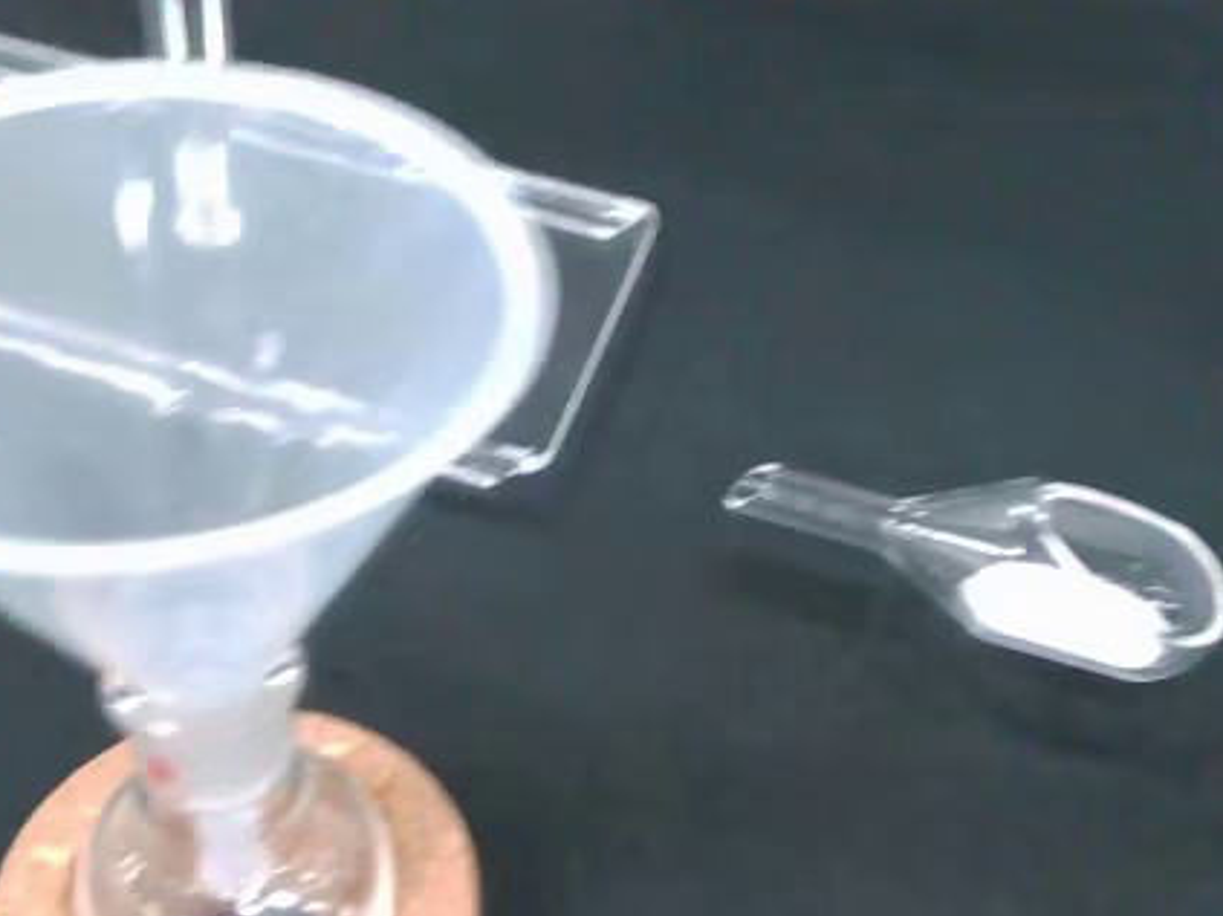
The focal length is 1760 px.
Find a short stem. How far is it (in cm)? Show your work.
Pixel: (799, 504)
Edge pixels: (735, 483), (885, 526)
Size in pixels = √((885 - 735)² + (526 - 483)²) = 156 px
Actual size ≈ 3.5 cm
Distance = focal length · actual size / size in pixels = 1760 · 3.5 / 156 = 39.5 cm
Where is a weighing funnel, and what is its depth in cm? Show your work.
Pixel: (1004, 564)
Edge pixels: (959, 625), (1000, 484)
Size in pixels = √((1000 - 959)² + (625 - 484)²) = 147 px
Actual size ≈ 3.3 cm
Distance = focal length · actual size / size in pixels = 1760 · 3.3 / 147 = 39.5 cm
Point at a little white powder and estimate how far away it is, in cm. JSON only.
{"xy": [1045, 605], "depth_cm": 37.2}
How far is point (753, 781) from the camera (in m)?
0.349
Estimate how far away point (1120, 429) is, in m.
0.417
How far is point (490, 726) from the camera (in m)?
0.353
